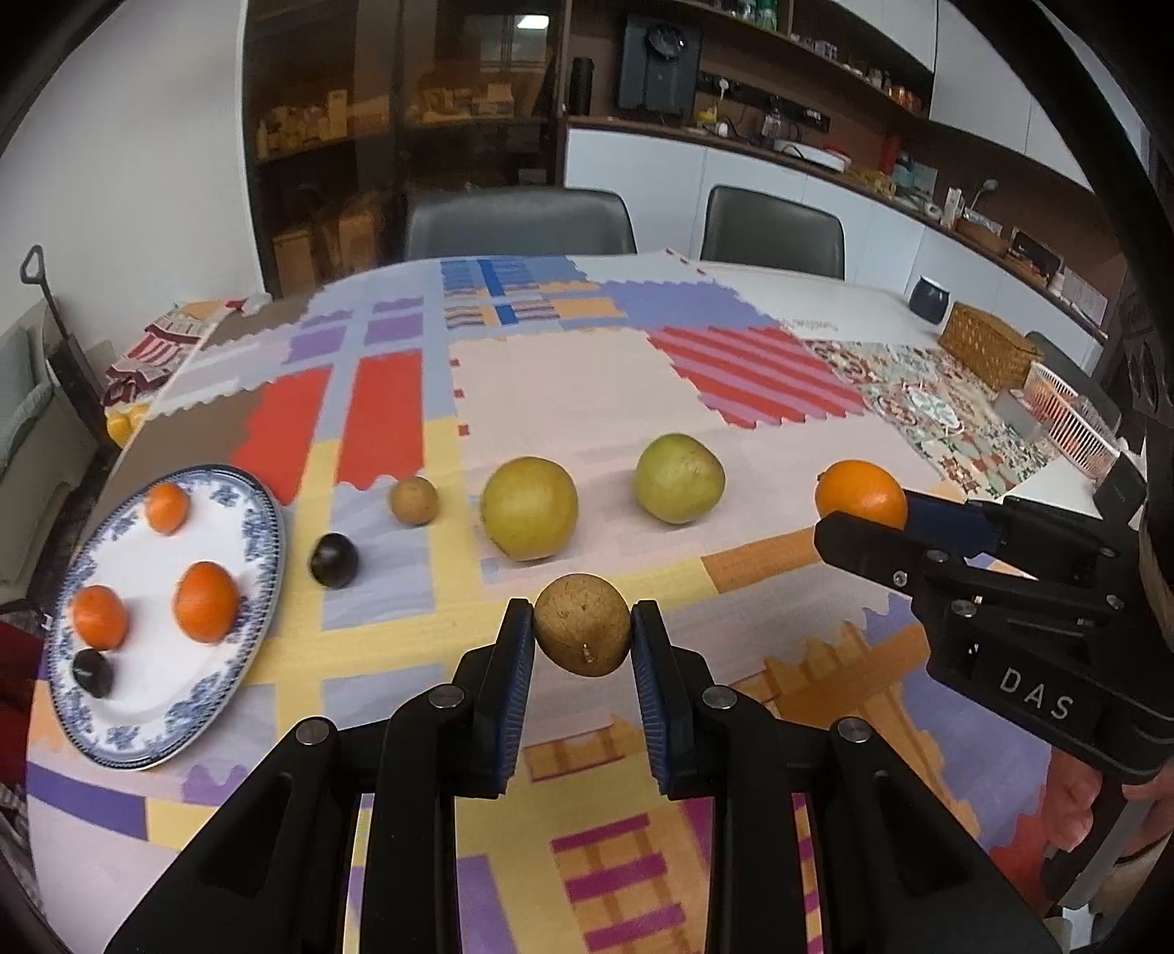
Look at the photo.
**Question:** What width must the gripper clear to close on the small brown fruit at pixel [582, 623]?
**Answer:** 25 mm

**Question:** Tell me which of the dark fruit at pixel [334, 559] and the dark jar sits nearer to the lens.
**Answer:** the dark fruit

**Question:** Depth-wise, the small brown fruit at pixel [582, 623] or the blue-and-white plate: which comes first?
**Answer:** the small brown fruit

